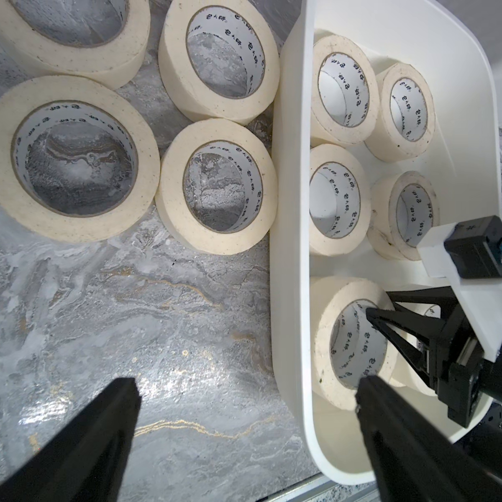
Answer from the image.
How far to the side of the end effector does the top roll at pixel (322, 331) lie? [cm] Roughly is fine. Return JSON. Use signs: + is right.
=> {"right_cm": 7}
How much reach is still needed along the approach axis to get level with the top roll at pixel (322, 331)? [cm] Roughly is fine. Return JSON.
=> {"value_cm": 14}
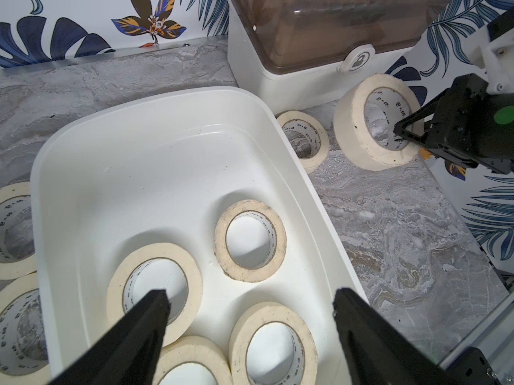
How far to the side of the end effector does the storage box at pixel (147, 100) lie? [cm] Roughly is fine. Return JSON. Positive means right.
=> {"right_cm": -15}
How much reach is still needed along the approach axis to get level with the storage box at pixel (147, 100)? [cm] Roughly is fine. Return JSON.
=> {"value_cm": 26}
